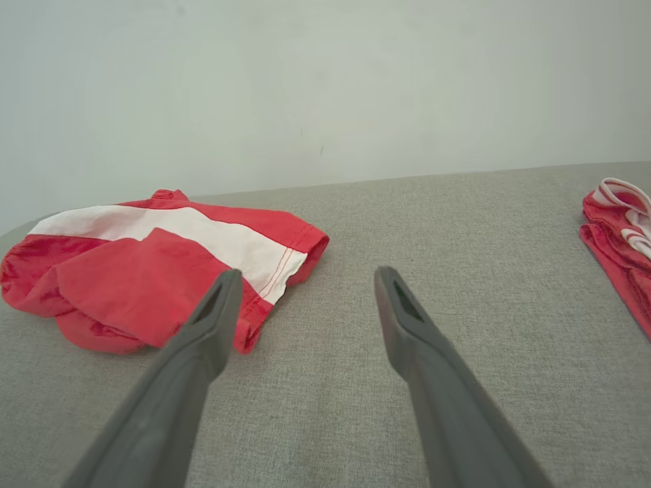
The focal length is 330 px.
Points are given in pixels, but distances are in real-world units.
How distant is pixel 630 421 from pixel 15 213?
1174mm

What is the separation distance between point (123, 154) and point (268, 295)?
62.3cm

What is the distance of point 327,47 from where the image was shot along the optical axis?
526 millimetres

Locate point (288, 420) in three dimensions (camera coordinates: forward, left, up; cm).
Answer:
(18.1, 2.1, -10.1)

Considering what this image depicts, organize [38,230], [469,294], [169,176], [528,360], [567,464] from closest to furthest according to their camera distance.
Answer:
[567,464]
[528,360]
[469,294]
[38,230]
[169,176]

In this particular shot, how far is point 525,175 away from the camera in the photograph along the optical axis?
39.2 cm

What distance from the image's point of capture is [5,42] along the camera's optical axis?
1.963ft

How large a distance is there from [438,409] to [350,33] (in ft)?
1.853

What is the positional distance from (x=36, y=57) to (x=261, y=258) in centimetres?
69.8

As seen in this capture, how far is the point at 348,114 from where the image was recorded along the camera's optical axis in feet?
1.876

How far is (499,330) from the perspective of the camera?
0.669 feet

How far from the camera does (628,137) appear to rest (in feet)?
1.690

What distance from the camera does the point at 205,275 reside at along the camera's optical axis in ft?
0.732

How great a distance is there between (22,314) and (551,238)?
1.572ft

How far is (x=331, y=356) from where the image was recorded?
20.8 cm

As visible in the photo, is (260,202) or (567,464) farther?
(260,202)

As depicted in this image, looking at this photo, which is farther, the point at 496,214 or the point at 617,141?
the point at 617,141

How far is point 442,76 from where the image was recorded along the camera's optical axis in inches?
20.46

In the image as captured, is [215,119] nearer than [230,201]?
No

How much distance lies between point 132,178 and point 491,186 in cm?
68.9

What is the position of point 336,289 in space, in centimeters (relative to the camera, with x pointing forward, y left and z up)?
(25.5, -0.9, -3.5)

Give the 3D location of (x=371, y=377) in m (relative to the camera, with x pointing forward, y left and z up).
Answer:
(0.193, -0.028, -0.080)

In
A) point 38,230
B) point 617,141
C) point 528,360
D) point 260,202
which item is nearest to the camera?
point 528,360
